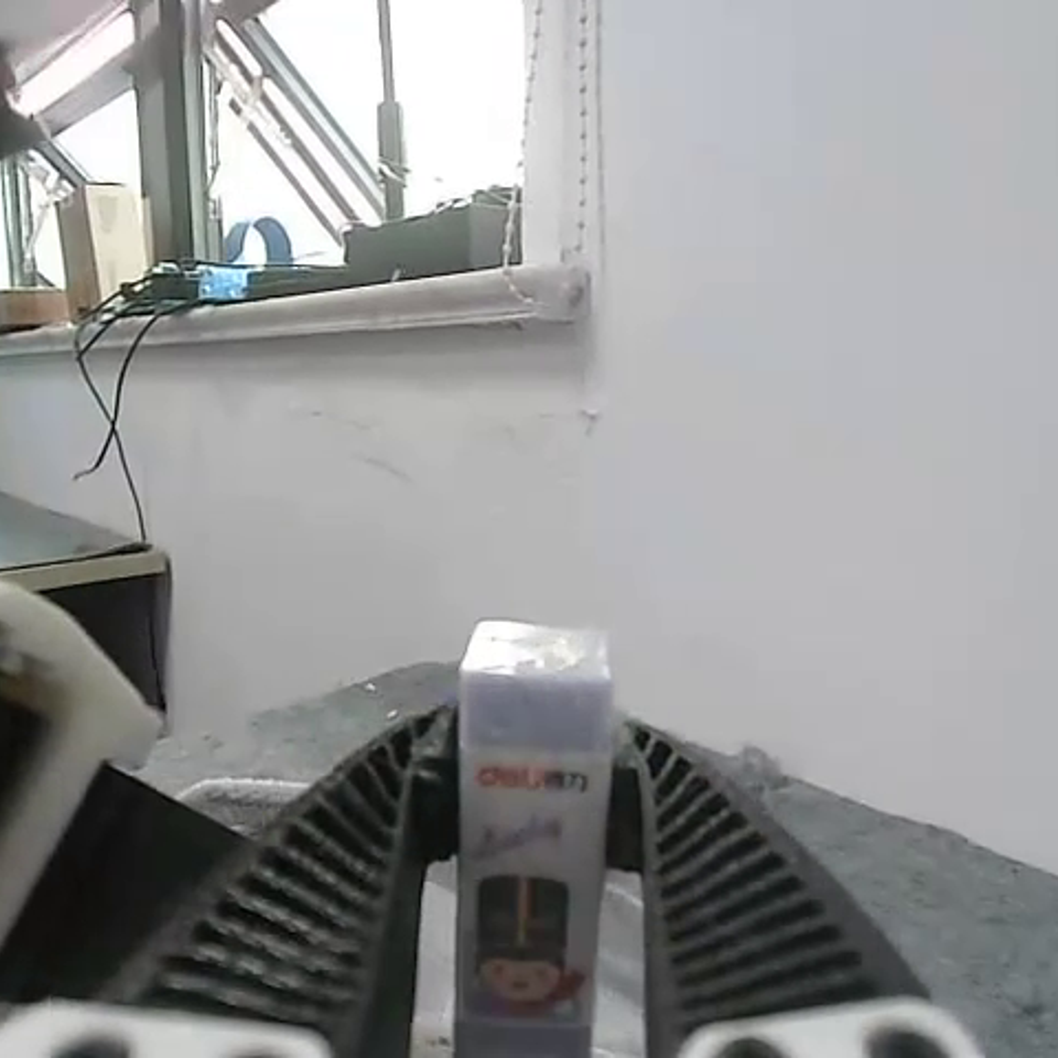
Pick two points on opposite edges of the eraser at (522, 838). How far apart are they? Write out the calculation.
Physical size ~ 1.7 cm
Edges: (458, 838), (604, 840)
Apparent size = sqrt((604 - 458)**2 + (840 - 838)**2) = 146 px
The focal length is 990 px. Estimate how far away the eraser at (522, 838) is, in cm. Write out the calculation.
Distance = focal length * physical size / apparent size = 990 * 1.7 / 146 = 11.5 cm
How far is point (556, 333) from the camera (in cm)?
65.0
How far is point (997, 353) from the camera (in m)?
0.446
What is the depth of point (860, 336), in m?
0.493
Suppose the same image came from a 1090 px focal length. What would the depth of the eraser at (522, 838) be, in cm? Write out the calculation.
Distance = focal length * physical size / apparent size = 1090 * 1.7 / 146 = 12.7 cm
